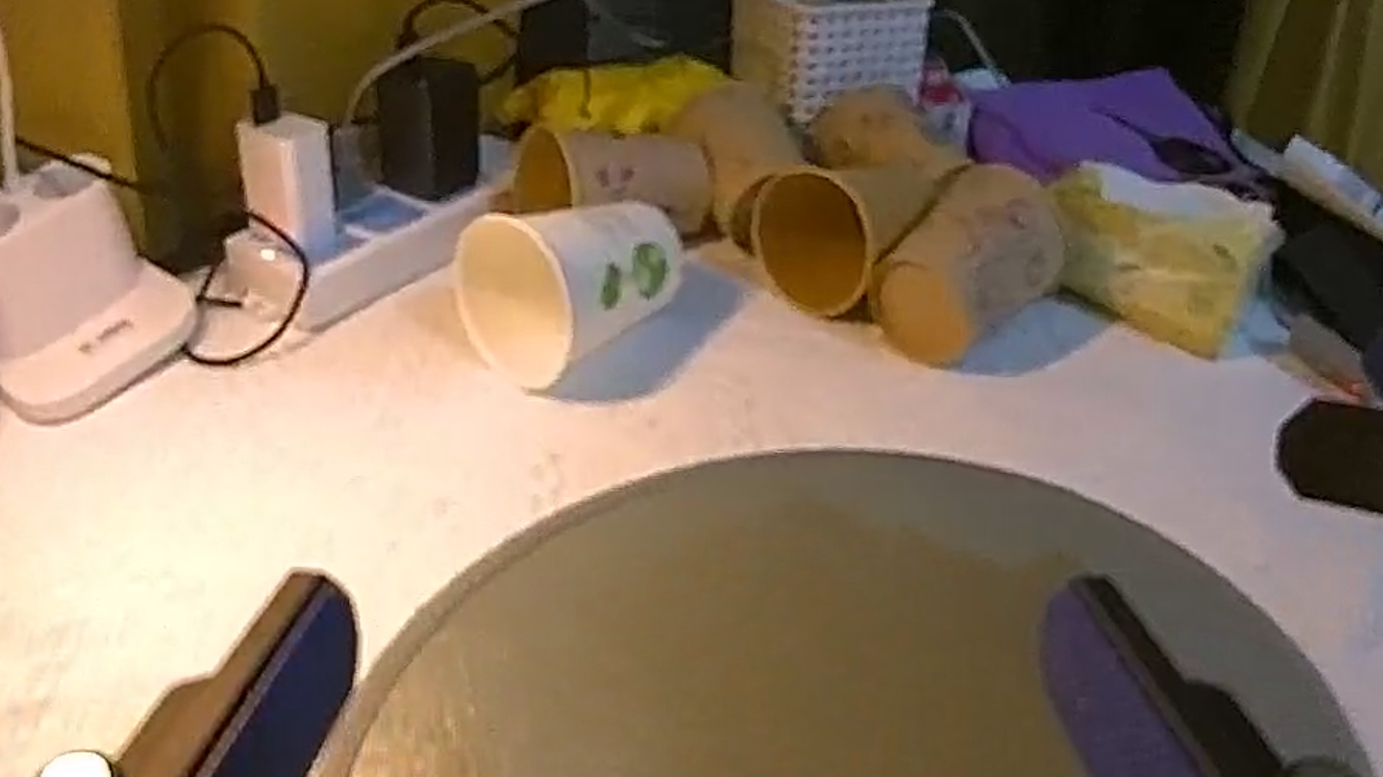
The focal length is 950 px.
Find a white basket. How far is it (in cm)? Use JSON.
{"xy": [795, 51], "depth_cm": 52.9}
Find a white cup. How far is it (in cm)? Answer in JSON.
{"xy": [546, 289], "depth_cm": 36.6}
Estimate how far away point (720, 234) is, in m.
0.515
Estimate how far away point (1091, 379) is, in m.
0.412
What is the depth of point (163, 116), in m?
0.399
